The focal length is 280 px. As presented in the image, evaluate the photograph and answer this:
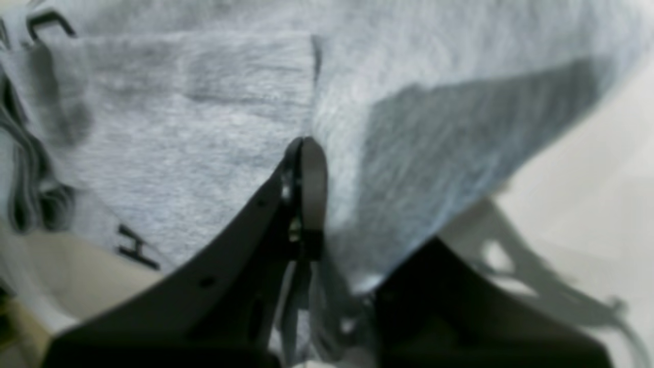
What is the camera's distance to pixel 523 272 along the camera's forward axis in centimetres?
10.0

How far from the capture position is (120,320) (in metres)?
0.046

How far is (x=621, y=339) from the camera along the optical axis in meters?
0.096

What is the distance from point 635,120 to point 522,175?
3.1 centimetres

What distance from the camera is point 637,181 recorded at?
0.081 metres

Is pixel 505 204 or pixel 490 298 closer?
pixel 490 298

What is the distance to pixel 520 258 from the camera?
0.325 ft

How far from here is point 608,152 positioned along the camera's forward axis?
0.081 m

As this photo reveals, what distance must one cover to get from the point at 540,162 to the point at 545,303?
53 millimetres

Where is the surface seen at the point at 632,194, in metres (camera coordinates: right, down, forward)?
(0.091, 0.003, 0.082)

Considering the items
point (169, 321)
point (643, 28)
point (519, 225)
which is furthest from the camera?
point (519, 225)

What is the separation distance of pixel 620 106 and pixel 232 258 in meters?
0.110

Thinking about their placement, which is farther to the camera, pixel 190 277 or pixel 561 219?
pixel 561 219

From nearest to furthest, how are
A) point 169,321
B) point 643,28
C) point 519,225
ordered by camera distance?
1. point 169,321
2. point 643,28
3. point 519,225

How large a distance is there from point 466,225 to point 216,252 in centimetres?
8.4

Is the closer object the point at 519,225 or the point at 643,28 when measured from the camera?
the point at 643,28

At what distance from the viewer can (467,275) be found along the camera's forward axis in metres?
0.060

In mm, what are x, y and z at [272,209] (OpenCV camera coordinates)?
(-16, 7, 81)

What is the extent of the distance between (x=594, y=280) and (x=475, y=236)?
40 millimetres

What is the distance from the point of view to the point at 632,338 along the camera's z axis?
96mm

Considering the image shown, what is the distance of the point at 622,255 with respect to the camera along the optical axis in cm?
8.9

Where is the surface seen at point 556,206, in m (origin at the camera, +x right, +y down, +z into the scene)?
(0.074, 0.007, 0.090)

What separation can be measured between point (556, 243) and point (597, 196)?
0.019m
